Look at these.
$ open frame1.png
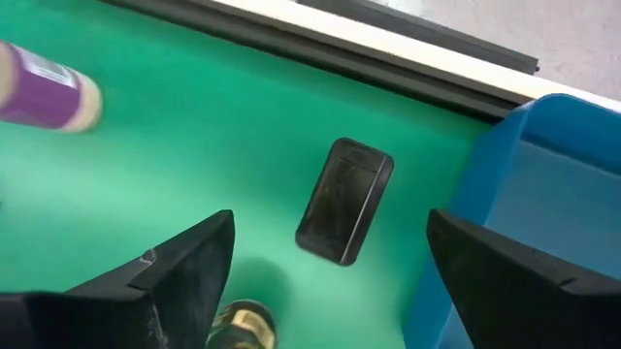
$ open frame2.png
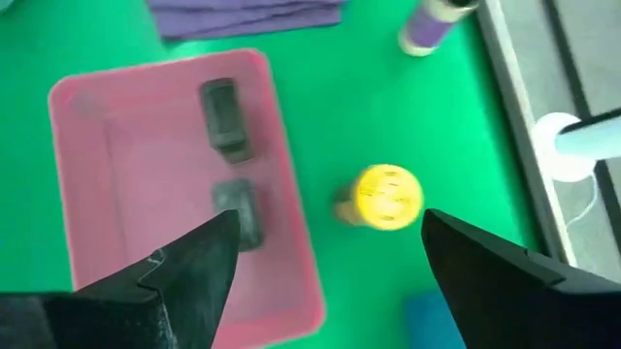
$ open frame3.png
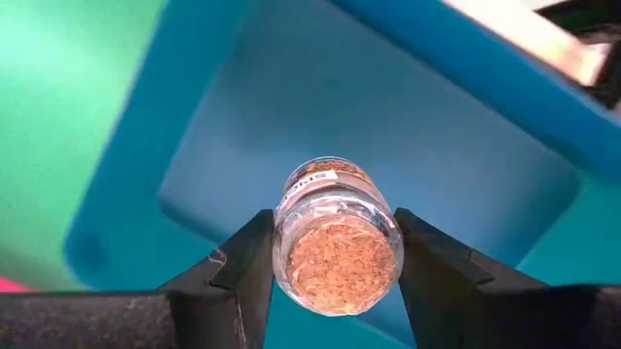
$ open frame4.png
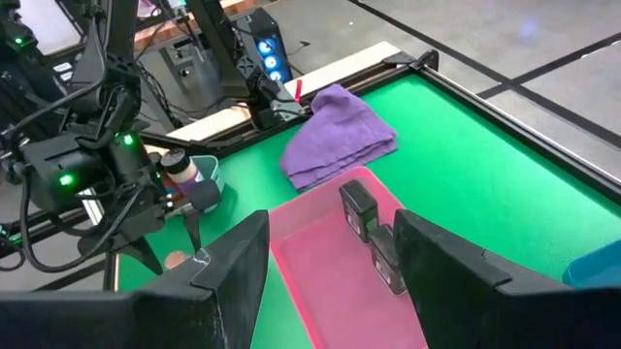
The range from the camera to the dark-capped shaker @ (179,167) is 53.4 cm.
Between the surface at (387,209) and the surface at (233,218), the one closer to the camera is the surface at (387,209).
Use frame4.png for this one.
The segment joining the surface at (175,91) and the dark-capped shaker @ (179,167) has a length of 231.4 cm.
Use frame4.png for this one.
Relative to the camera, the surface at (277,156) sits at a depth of 65.3 cm.
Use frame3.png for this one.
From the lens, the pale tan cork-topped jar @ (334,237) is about 8.7 cm away.
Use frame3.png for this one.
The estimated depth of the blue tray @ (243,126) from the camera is 19.8 cm.
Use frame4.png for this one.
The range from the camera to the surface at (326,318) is 41.4 cm.
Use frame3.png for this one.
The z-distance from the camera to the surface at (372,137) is 19.8 cm.
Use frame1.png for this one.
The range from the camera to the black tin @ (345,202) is 14.9 cm.
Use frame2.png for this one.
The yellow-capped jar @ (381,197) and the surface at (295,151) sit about 13.7 cm from each other.
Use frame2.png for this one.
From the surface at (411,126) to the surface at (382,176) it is 15.2 cm.
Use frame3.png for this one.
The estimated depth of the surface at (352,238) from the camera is 8.7 cm.
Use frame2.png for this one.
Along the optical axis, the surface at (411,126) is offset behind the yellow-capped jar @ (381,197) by 12.9 cm.
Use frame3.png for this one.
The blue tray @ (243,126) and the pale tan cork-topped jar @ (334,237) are 13.0 cm apart.
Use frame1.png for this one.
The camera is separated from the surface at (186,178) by 23.7 cm.
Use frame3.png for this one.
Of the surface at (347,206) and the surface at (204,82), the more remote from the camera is the surface at (204,82).
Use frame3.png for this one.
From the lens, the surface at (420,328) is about 8.4 cm away.
